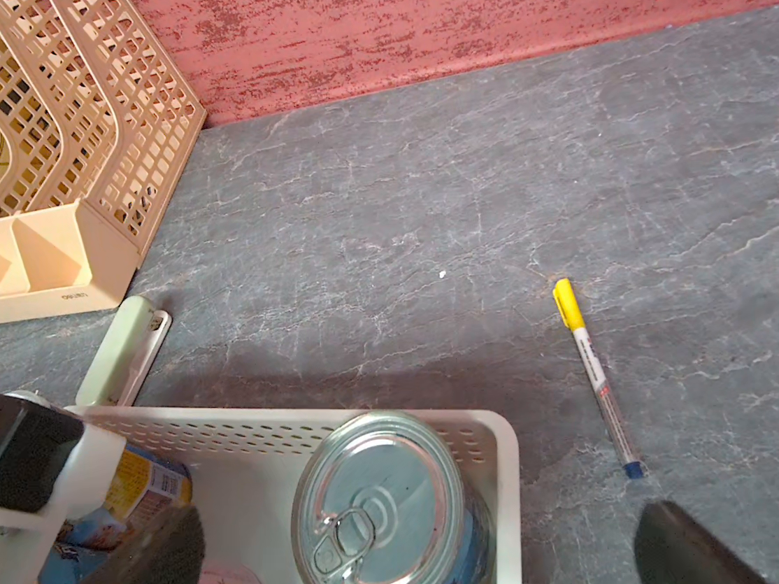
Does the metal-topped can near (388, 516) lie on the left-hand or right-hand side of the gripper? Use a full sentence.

To center on the metal-topped can near (388, 516), the arm must translate left.

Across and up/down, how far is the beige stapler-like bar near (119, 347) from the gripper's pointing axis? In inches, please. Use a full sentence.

The in-plane displacement from the gripper axis to the beige stapler-like bar near (119, 347) amounts to 10.6 in left and 6.5 in down.

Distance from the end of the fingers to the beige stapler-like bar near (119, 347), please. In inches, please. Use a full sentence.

The distance from the fingertips to the beige stapler-like bar near (119, 347) is 16.8 in.

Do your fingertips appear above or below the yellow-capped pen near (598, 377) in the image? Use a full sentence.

In the image, the fingertips are below the yellow-capped pen near (598, 377).

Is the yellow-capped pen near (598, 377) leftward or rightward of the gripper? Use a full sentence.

To line up with the yellow-capped pen near (598, 377), the gripper must shift right.

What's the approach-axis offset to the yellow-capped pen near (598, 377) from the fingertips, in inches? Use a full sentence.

Looking down the gripper's axis, the fingertips are behind the yellow-capped pen near (598, 377) by 7.9 in.

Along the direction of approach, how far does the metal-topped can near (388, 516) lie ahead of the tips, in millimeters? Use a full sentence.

Looking down the gripper's axis, the fingertips are behind the metal-topped can near (388, 516) by 87 mm.

